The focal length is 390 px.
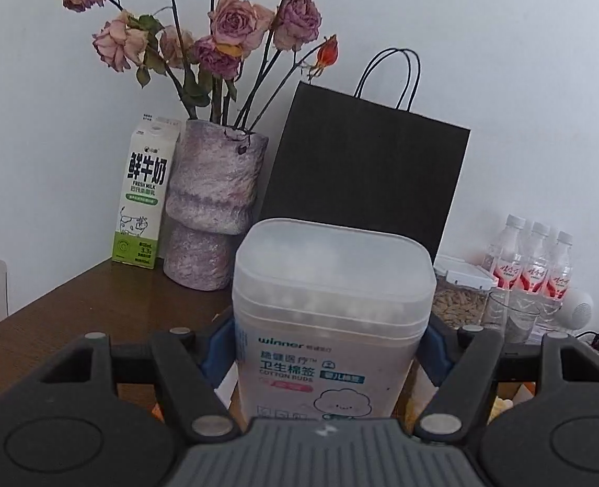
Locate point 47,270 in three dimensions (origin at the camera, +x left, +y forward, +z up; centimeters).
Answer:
(53.7, 70.6, -6.7)

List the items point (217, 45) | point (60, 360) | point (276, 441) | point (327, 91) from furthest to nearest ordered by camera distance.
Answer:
point (327, 91), point (217, 45), point (60, 360), point (276, 441)

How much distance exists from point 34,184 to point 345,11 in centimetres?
69.0

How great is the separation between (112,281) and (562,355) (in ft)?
1.790

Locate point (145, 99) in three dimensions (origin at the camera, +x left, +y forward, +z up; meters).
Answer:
(0.277, 0.620, 0.249)

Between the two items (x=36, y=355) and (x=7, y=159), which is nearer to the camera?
(x=36, y=355)

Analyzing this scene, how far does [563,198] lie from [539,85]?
218 mm

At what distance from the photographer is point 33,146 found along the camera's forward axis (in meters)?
0.652

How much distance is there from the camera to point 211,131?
50.2 cm

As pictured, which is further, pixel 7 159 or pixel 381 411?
pixel 7 159

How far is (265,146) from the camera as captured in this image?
0.556 meters

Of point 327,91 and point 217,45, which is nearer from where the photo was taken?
point 217,45

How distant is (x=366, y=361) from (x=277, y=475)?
69 mm

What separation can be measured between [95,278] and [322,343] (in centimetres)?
49.0

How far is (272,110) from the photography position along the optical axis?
1.972 ft

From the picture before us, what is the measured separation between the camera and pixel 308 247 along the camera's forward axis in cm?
11.8

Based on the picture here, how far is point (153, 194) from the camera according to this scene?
22.05 inches

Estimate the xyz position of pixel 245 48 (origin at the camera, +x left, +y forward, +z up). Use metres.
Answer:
(0.068, 0.423, 0.231)

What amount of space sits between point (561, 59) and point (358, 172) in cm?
47.7

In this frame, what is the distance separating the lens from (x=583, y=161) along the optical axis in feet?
1.935

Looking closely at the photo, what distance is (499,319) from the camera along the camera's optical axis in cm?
53.3

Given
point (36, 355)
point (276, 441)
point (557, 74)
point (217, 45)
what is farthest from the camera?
point (557, 74)

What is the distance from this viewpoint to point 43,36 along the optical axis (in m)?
0.601
